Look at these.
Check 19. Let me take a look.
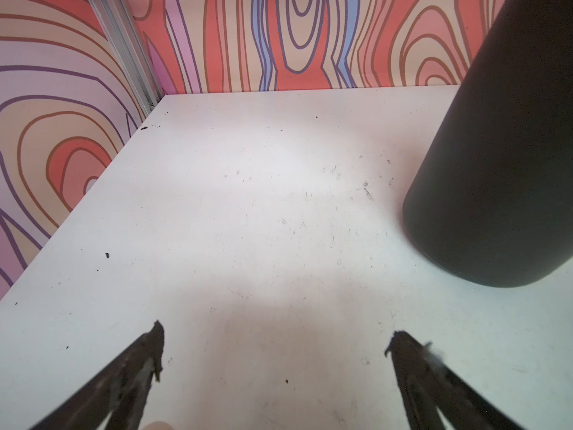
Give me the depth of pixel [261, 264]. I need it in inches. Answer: around 7.7 inches
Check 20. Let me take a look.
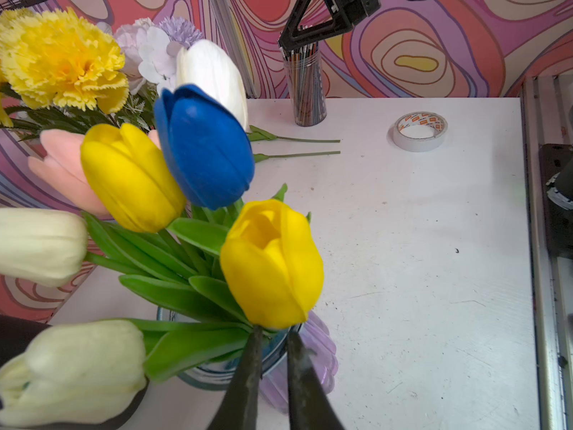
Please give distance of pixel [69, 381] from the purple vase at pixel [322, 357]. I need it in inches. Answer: around 8.1 inches
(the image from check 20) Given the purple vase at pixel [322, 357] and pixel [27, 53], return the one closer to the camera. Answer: pixel [27, 53]
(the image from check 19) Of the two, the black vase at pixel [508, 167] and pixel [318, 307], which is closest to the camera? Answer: the black vase at pixel [508, 167]
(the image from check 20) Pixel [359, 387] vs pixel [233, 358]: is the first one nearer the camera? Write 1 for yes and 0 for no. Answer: 0
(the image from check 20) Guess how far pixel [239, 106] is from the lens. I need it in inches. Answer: around 4.7 inches
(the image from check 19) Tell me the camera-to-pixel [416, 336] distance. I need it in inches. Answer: around 6.3 inches
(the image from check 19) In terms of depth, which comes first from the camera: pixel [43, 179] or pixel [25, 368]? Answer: pixel [25, 368]
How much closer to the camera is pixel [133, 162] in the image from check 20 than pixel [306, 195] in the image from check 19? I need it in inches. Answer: 6.0 inches
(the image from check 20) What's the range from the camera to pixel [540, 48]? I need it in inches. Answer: around 19.3 inches
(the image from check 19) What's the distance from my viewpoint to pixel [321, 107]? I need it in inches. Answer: around 13.4 inches
